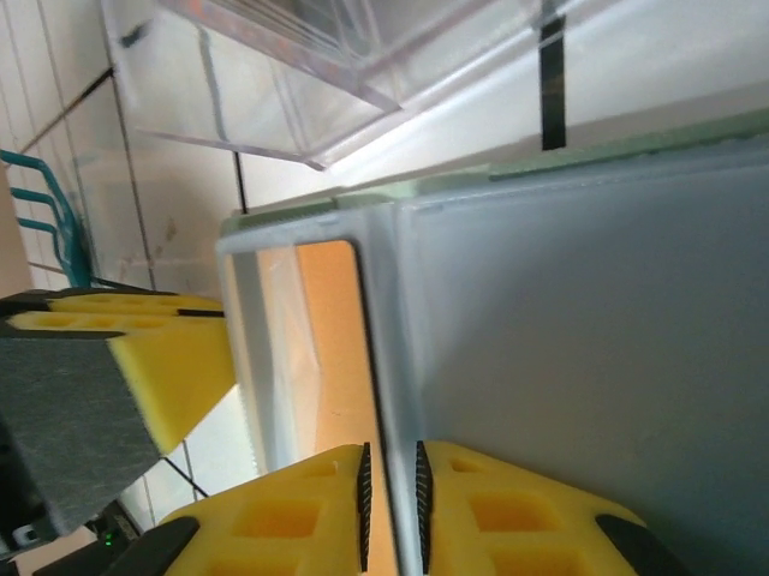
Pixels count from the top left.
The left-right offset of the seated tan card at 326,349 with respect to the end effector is 1.6 cm left.
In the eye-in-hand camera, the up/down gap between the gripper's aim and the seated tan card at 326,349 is 1.1 cm up.
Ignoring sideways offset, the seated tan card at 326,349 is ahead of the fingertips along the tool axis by 2.5 cm.
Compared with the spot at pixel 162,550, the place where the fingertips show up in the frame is higher.
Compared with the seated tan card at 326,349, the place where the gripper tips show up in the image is lower.
